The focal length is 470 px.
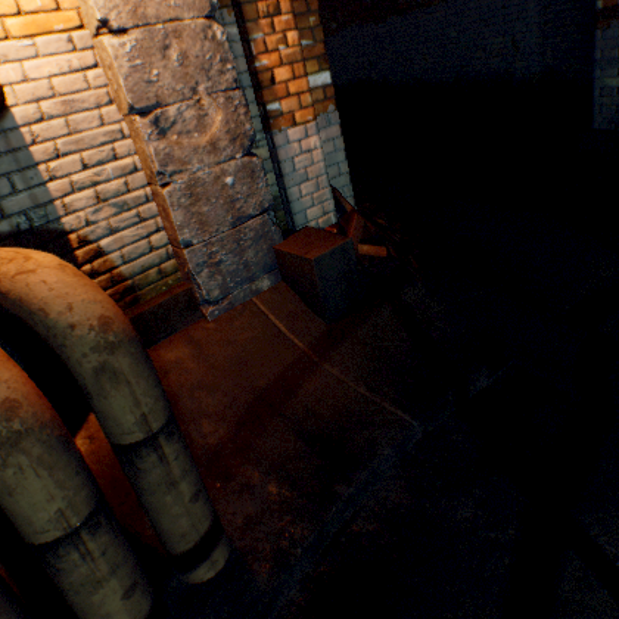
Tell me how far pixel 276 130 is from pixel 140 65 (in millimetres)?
926

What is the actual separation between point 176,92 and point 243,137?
47cm

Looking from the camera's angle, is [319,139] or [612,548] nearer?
[612,548]

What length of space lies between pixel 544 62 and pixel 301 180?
5.08 meters

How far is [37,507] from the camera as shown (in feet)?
4.27

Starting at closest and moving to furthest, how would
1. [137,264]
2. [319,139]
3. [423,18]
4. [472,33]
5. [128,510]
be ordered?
1. [128,510]
2. [137,264]
3. [319,139]
4. [472,33]
5. [423,18]

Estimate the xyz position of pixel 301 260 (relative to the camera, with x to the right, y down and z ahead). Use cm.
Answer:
(-5, -31, 288)

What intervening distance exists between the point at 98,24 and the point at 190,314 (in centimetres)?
162

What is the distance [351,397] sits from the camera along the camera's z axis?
2.56 metres

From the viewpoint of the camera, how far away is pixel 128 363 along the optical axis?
145 cm

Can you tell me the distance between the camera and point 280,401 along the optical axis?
8.49 feet

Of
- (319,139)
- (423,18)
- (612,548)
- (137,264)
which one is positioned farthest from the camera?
(423,18)

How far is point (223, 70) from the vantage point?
2536mm

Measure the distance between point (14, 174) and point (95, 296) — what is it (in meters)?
1.21

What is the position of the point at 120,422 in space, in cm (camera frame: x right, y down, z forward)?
(-59, 34, 150)

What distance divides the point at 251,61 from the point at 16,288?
6.70 feet

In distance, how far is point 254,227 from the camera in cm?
295

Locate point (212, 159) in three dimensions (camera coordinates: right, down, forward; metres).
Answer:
(-0.56, -0.87, 2.65)

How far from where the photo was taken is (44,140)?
7.35ft

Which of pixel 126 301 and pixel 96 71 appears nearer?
pixel 96 71

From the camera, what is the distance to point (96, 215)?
8.19 feet

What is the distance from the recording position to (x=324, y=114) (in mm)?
3267
